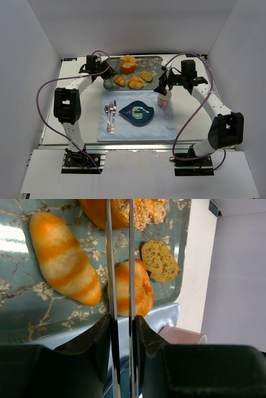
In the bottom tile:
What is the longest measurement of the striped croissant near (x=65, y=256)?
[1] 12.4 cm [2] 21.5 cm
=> [1]
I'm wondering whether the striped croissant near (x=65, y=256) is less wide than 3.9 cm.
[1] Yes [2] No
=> [2]
